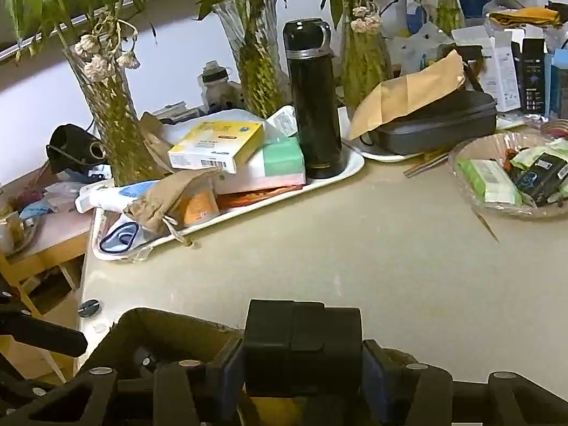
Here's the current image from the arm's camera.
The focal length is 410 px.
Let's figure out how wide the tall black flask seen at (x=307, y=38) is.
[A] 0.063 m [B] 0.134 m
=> A
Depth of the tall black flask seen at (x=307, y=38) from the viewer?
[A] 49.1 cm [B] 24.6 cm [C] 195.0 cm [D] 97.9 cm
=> A
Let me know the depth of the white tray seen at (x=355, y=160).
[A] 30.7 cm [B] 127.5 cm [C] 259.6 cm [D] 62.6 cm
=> D
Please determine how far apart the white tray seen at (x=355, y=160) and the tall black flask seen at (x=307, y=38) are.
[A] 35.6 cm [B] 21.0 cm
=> B
